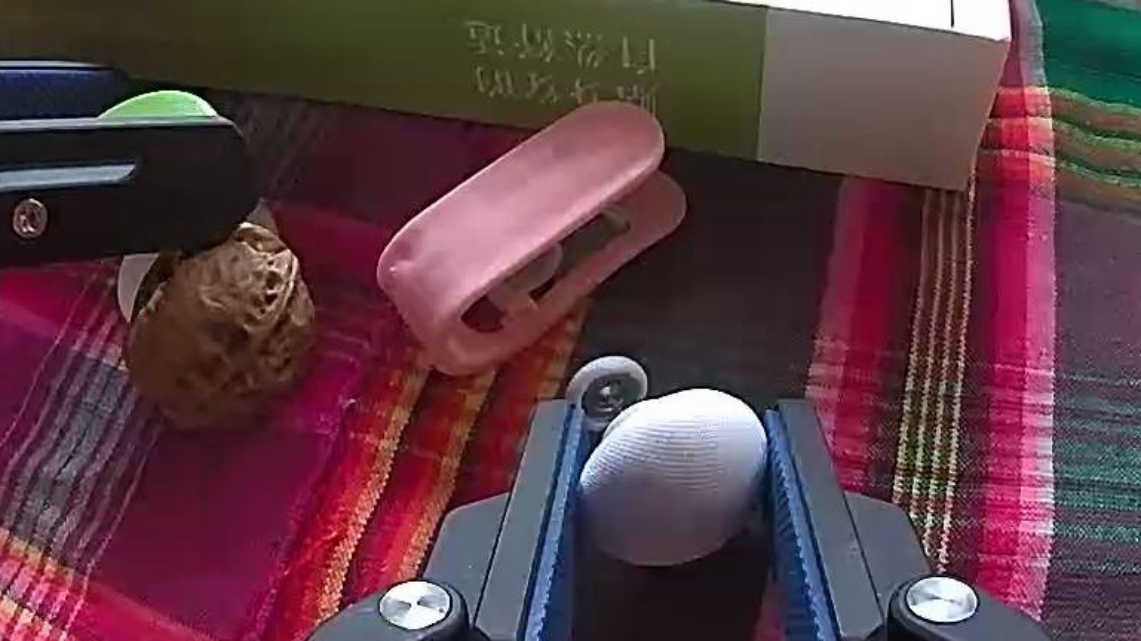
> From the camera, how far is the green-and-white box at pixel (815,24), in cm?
~13.3cm
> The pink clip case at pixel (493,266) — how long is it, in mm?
~46mm
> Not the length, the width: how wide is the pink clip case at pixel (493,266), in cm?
~2.5cm
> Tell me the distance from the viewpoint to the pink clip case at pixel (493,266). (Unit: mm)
~125mm
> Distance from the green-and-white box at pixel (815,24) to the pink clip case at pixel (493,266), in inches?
~2.3in
